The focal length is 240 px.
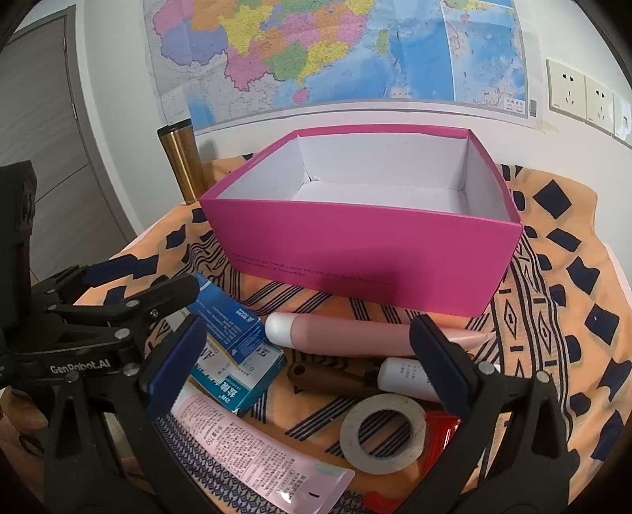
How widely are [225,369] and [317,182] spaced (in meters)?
0.350

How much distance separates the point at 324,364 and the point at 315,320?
0.044 m

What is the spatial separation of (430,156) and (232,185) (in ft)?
0.947

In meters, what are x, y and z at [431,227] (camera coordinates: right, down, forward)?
(0.082, -0.014, 0.144)

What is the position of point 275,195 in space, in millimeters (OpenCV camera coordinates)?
(-47, -82, 367)

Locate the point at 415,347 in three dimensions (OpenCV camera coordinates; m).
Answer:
(0.049, 0.045, 0.095)

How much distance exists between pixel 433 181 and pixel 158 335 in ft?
1.441

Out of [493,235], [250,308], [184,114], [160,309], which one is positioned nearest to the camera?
[160,309]

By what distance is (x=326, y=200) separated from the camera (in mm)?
385

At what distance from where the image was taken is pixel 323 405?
0.502 feet

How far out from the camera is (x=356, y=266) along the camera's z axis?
0.199 m

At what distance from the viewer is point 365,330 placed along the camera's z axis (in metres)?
0.156

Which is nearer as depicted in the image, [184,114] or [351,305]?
[351,305]

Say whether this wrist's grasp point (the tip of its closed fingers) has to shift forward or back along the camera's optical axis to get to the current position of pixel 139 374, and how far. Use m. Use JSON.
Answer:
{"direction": "back", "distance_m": 0.070}

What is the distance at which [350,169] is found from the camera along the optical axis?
39.5cm

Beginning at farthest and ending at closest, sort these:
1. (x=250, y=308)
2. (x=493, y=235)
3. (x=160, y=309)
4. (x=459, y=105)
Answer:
(x=459, y=105), (x=250, y=308), (x=493, y=235), (x=160, y=309)

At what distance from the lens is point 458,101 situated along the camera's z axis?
269 mm

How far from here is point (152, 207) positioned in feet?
3.318

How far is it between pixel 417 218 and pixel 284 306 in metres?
0.155

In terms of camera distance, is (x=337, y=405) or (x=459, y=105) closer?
(x=337, y=405)

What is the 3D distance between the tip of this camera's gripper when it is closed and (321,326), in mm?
43

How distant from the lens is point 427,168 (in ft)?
1.089

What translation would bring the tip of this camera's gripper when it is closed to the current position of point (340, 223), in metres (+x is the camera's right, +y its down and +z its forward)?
(0.024, -0.054, 0.048)

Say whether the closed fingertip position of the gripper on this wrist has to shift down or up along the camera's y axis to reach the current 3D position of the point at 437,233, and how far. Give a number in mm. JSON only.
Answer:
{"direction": "up", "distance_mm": 46}

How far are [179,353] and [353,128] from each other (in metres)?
0.372

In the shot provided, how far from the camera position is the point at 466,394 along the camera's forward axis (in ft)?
0.175

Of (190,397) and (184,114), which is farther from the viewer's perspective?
(184,114)
